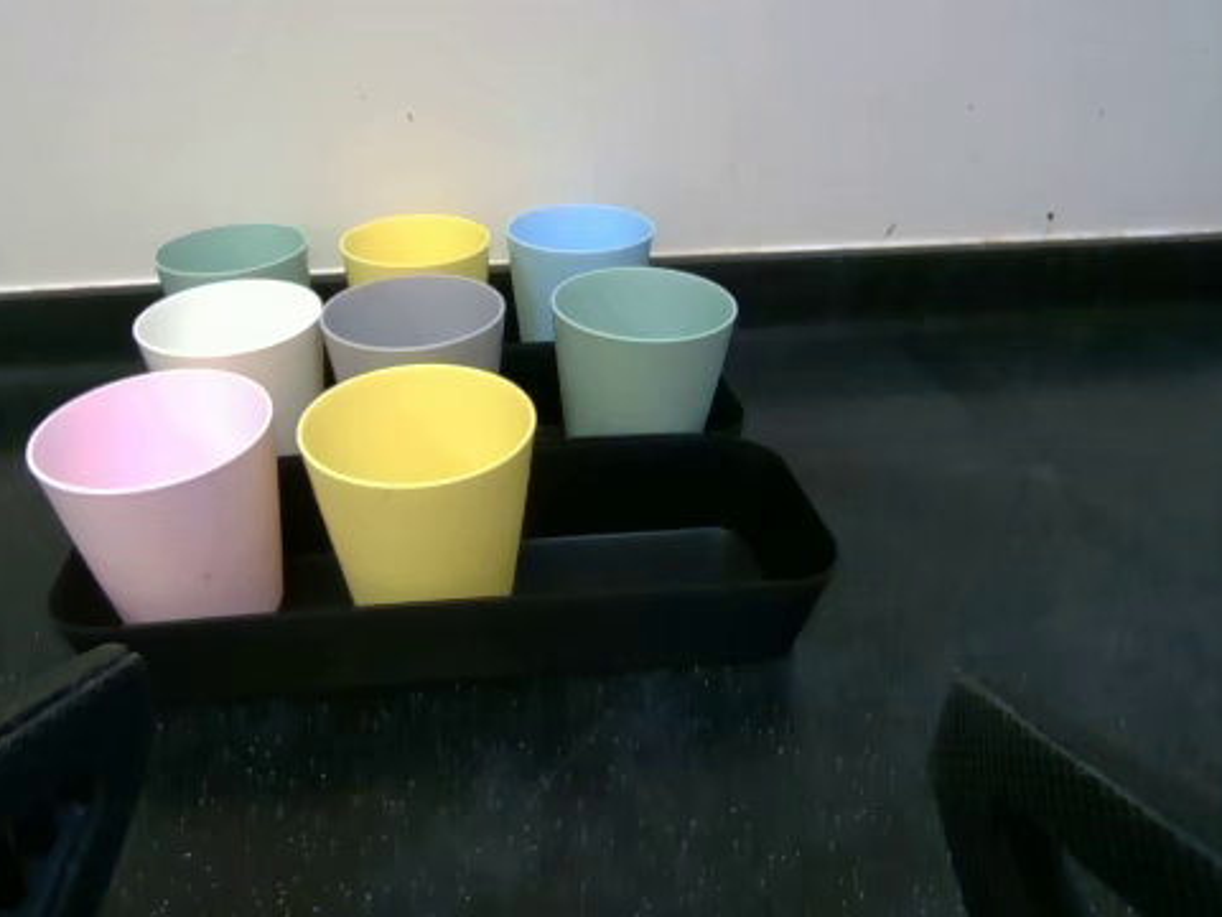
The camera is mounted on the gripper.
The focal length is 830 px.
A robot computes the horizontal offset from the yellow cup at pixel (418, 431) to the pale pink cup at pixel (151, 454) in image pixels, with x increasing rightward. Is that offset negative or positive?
negative
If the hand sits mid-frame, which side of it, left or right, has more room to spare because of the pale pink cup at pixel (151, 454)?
right
